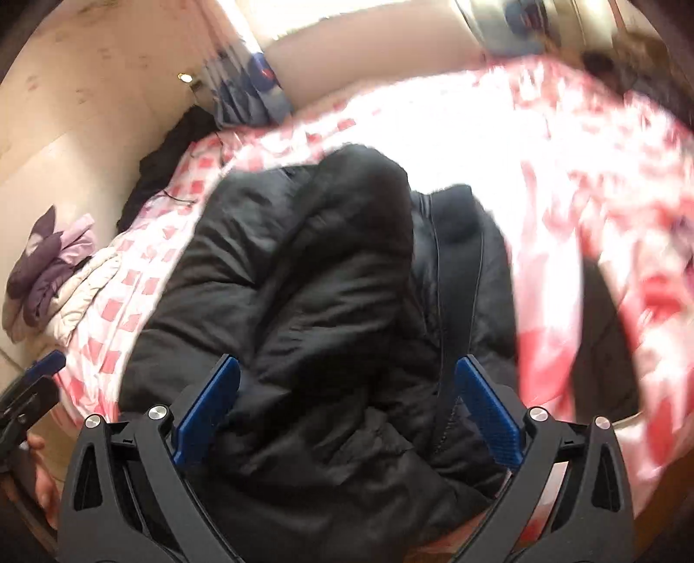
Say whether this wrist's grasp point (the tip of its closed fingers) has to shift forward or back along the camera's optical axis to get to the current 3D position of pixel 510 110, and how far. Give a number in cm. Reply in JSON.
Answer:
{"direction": "forward", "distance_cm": 29.6}

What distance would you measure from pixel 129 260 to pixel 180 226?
0.199 metres

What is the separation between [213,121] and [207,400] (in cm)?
127.6

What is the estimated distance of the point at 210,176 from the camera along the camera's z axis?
2.603 feet

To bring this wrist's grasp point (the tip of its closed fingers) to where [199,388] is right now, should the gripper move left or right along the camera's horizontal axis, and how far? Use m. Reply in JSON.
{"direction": "left", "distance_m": 0.050}

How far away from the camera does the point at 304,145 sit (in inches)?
27.55

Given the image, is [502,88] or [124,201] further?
[124,201]

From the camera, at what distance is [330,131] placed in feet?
2.263

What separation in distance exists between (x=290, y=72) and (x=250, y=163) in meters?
0.508

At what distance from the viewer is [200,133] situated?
2.959ft

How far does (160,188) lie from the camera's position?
78.1 cm

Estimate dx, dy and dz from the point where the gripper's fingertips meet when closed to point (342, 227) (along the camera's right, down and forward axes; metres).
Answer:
(-0.003, -0.066, 0.012)

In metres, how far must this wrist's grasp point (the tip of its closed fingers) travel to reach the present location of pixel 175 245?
0.681

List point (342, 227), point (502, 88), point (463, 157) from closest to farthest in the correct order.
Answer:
point (342, 227), point (463, 157), point (502, 88)

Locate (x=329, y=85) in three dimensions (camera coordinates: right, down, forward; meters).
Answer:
(-0.063, -0.813, 0.888)

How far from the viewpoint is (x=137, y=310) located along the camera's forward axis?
459 millimetres

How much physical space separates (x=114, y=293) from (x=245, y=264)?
0.566 metres

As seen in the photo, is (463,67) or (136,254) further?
(463,67)

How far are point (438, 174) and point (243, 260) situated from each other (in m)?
0.329

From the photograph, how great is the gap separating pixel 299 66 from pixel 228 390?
1.191 m

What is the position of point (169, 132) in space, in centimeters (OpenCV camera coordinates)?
(-82.1, -70.4, 90.5)

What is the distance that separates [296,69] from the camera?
2.729ft

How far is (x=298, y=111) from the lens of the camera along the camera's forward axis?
3.144 ft

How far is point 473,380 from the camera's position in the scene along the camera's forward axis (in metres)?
0.087

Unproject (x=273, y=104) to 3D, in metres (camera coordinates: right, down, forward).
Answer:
(-0.287, -0.718, 0.876)

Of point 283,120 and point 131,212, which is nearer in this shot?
point 131,212

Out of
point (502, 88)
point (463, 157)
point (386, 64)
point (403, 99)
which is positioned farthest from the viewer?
point (386, 64)
